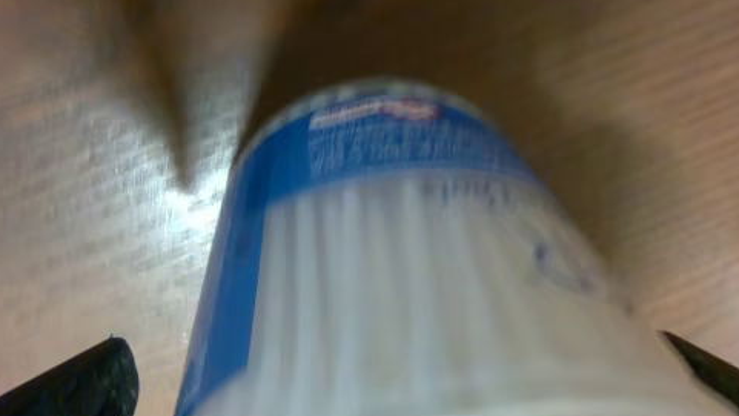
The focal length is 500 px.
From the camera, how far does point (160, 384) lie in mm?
154

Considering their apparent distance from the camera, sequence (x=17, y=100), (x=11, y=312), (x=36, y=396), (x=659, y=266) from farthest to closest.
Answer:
(x=659, y=266), (x=11, y=312), (x=17, y=100), (x=36, y=396)

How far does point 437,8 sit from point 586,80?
4.0 centimetres

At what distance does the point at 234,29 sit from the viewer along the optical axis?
9.6cm

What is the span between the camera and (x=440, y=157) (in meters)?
0.078

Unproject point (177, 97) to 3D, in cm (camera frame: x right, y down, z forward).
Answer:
(-3.9, -2.3, 10.3)

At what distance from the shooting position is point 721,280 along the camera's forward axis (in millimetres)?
159

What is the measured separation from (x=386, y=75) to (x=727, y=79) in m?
0.083

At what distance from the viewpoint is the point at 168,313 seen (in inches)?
5.42

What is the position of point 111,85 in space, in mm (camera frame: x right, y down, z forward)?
(-51, -25, 99)

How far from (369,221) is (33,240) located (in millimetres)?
95

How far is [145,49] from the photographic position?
3.79 inches

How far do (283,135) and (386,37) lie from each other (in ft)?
0.097

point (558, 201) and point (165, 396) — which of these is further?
point (165, 396)

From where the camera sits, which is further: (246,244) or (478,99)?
(478,99)

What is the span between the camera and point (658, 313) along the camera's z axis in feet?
0.542

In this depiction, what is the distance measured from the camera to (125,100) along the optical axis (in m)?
0.102

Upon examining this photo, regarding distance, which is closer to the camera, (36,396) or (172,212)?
(36,396)

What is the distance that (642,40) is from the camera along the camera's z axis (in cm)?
10.8

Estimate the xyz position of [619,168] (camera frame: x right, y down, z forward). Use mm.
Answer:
(65, -10, 127)

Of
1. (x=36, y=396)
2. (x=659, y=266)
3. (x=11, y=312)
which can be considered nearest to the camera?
(x=36, y=396)

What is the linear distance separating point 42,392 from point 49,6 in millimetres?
66
